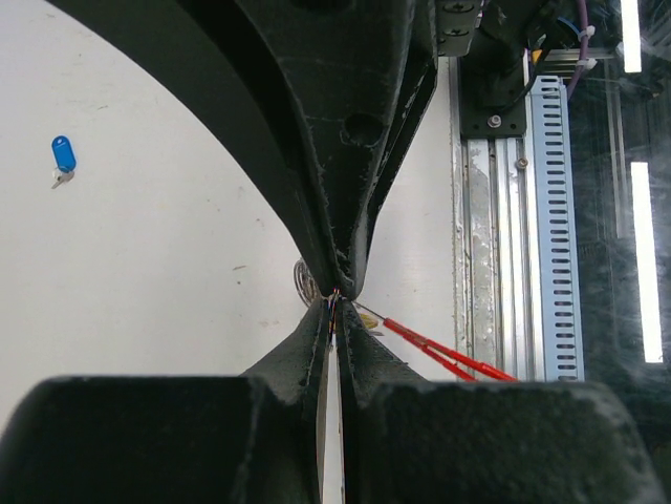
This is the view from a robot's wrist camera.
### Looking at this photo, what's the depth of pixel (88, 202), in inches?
18.9 in

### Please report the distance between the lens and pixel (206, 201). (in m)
0.468 m

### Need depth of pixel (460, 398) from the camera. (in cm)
3.3 cm

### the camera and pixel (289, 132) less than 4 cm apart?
nope

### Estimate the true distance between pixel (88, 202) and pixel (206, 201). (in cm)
14.4 cm

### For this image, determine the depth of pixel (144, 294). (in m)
0.460 m

